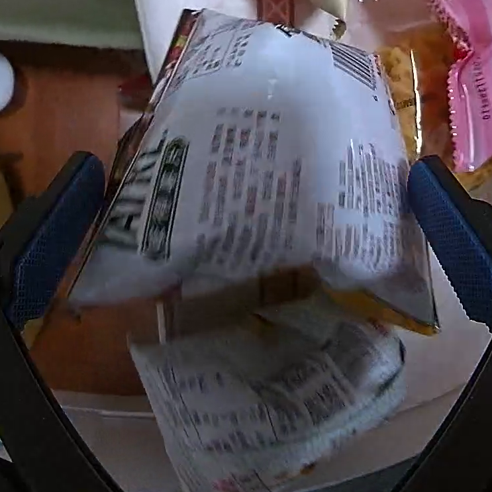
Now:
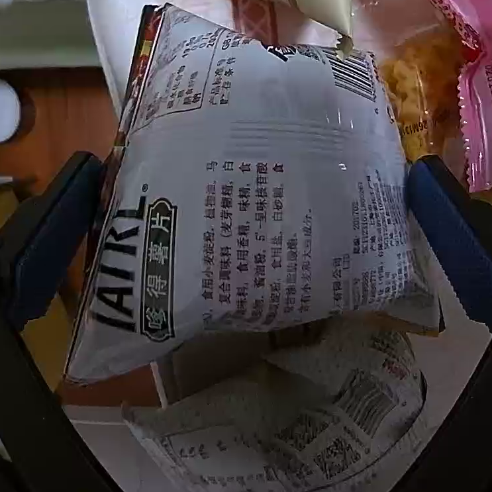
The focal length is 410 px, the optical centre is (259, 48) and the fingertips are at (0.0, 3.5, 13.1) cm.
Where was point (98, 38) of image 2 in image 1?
[138, 1]
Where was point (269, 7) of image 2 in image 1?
out of view
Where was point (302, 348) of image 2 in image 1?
[292, 302]
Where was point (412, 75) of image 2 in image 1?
[407, 61]
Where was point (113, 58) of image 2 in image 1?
[149, 21]
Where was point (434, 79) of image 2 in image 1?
[425, 67]
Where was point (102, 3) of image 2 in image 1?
out of view
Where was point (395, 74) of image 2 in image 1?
[391, 59]
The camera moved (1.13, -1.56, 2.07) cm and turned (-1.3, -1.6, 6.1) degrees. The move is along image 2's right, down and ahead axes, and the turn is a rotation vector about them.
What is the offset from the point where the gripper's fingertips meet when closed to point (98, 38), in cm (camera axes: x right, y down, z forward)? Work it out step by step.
In image 1: (138, 1)
Lens distortion: too large to triangulate
Estimated depth: about 14.4 cm
Right of the camera: about -6.0 cm
Down from the camera: about -0.3 cm
Offset = (right, down, depth) - fingertips = (-6.0, -0.3, 14.4) - (0.0, 3.5, 13.1) = (-6.0, -3.8, 1.3) cm
Is that point where the fingertips would close? no
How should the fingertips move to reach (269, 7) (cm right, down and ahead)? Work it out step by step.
In image 1: out of view, so can't triangulate
Estimated depth: about 16.1 cm
Right of the camera = (x - centre x) * depth / focal length = (269 - 259) * 16.1 / 410 = 0.4 cm
Down from the camera = (y - centre y) * depth / focal length = (7 - 48) * 16.1 / 410 = -1.6 cm
Offset = (right, down, depth) - fingertips = (0.4, -1.6, 16.1) - (0.0, 3.5, 13.1) = (0.4, -5.1, 3.0) cm
Is that point where the fingertips would close? no
